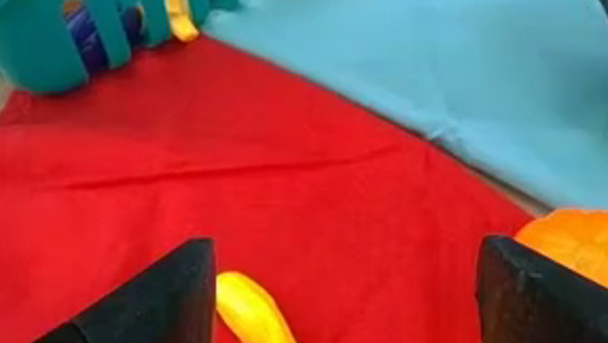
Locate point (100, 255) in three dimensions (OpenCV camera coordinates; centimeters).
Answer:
(-8.3, 3.4, 27.5)

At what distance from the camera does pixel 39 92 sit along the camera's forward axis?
1.192 feet

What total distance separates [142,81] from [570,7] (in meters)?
0.220

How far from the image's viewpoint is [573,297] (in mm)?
84

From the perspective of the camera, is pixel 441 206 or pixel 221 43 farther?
pixel 221 43

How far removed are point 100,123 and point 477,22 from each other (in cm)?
19.5

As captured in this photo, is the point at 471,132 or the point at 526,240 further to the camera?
the point at 471,132

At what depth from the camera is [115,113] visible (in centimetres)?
34.3

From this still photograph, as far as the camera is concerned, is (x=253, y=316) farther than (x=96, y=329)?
Yes

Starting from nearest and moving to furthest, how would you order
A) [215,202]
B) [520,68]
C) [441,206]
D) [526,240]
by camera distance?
[526,240]
[441,206]
[215,202]
[520,68]

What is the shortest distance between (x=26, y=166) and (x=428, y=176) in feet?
0.607

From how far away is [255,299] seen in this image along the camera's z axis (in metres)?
0.229

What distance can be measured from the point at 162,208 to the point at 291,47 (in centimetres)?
11.6

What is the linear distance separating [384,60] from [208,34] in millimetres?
106

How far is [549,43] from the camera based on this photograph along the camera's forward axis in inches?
12.65

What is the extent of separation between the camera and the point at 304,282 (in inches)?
9.75

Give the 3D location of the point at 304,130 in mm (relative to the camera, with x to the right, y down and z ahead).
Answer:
(-1, -18, 306)

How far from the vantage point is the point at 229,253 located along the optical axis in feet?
0.868

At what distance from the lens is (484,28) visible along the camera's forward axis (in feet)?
1.114

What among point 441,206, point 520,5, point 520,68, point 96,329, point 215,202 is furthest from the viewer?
point 520,5

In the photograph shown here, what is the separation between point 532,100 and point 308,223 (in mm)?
109

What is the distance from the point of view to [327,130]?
0.994ft

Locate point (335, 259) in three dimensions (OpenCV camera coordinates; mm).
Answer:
(11, 32, 252)
